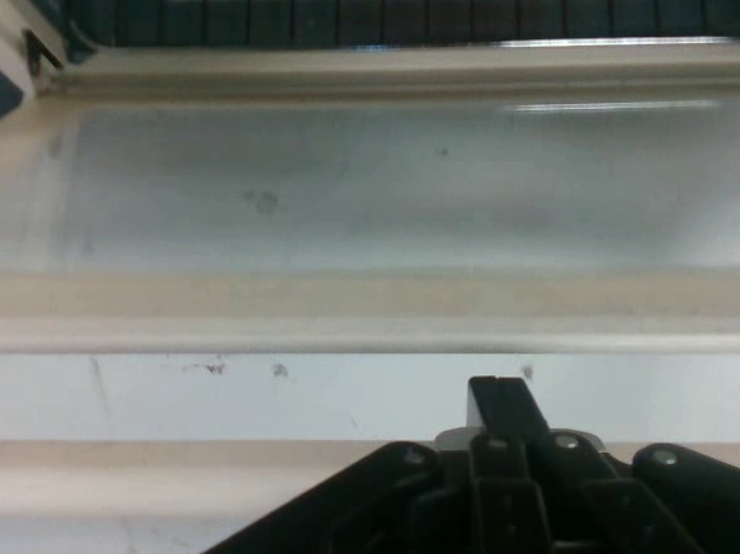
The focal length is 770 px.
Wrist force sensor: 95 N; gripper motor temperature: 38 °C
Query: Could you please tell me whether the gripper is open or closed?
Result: Closed
Query: From the spot near (373, 188), how far is point (579, 479)?
Result: 30.6 cm
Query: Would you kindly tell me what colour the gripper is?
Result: Mostly black
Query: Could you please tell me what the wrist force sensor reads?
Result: 95 N
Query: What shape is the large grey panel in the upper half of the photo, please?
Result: Roughly rectangular
Query: Find which of point (606, 100) and point (579, 479) lies farther from the camera.
Result: point (606, 100)
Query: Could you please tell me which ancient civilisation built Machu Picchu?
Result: The Inca
Query: The spot near (373, 188) further away than point (706, 493)?
Result: yep
